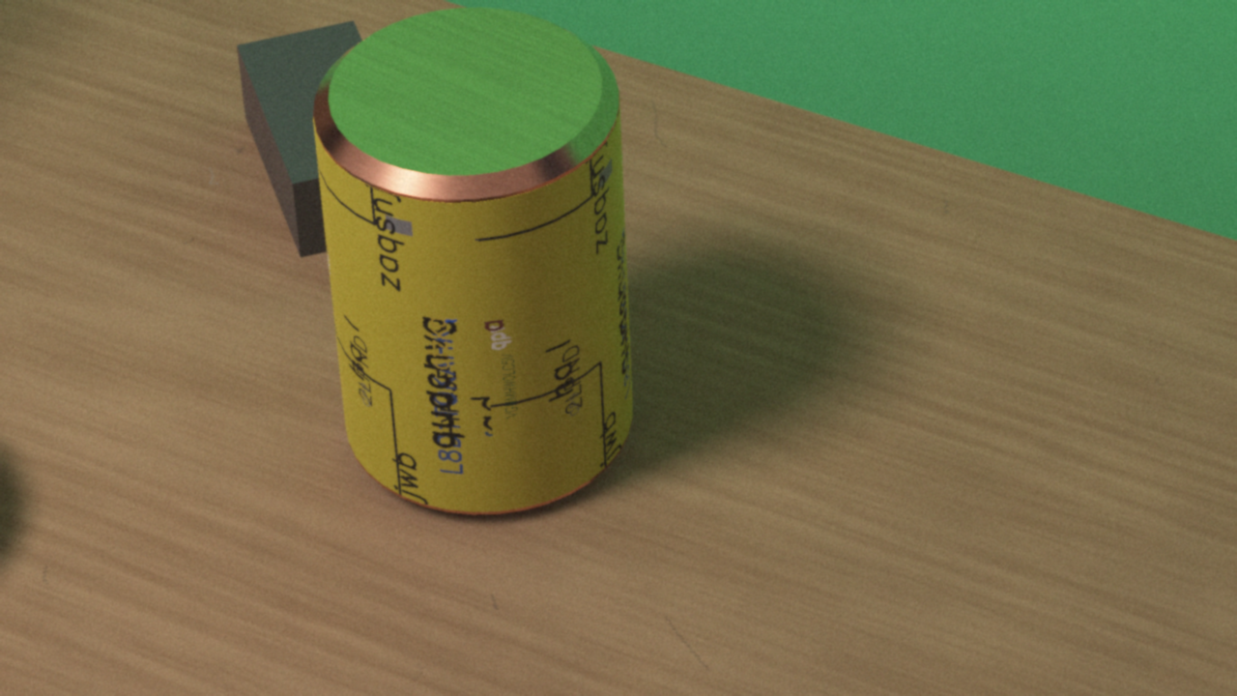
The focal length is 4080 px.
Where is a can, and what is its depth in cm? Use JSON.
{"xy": [477, 258], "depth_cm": 96.8}
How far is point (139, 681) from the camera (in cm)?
98.9
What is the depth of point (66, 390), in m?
1.07
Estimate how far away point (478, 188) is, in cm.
95.6
